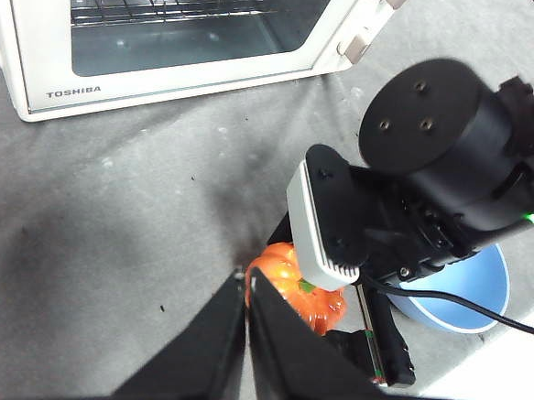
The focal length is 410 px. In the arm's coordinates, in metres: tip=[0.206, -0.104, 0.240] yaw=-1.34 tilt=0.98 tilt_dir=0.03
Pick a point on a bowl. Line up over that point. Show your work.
Bowl: pixel (477, 278)
Spot straight below the gripper: (163, 377)
Error right in the picture ≈ 0.299 m
Error up in the picture ≈ 0.099 m
Picture right, in the arm's axes = (cos(yaw), sin(yaw)) = (cos(-1.34), sin(-1.34)) = (0.229, -0.973)
Picture up, in the arm's axes = (-sin(yaw), cos(yaw)) = (0.973, 0.229)
Move = error right × picture right + error up × picture up = 0.299 × (0.229, -0.973) + 0.099 × (0.973, 0.229) = (0.165, -0.268) m
New position = tip + move = (0.206, -0.104) + (0.165, -0.268) = (0.371, -0.372) m
Distance to move = √(0.165² + (-0.268)²) = 0.315 m
Lined up before the move (within 0.02 m)? 0.315 ≥ 0.02, so no
